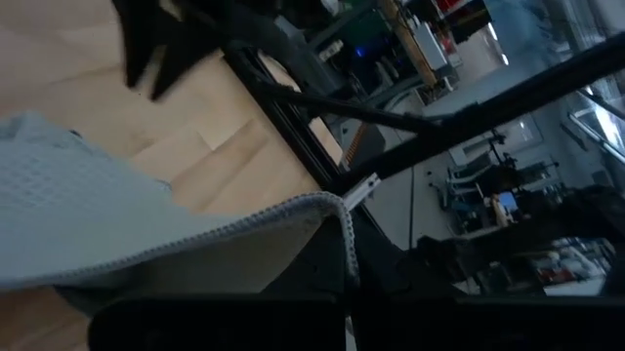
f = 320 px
1. Give me the difference in range between point (x=313, y=161) and point (x=68, y=155), the first being farther. (in cm) Just the number.
32.4
2. Along the viewing direction, how far away is point (x=62, y=94) (cm)? Just the number.
29.3
3. Say whether point (x=296, y=18) sits closer to the lens than point (x=536, y=182) does. (Y/N)
Y
4. depth from camera for point (x=434, y=55)
(in cm) Just the number.
211.6
5. How far into the scene is point (x=66, y=109), counting from the camera (cm)? Just the number.
29.1
